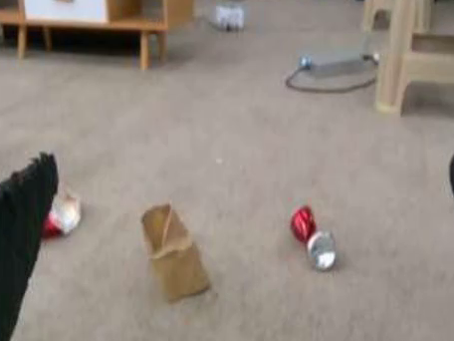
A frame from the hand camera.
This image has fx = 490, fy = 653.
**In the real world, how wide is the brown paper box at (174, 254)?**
0.077 m

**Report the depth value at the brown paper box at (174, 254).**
0.841 m

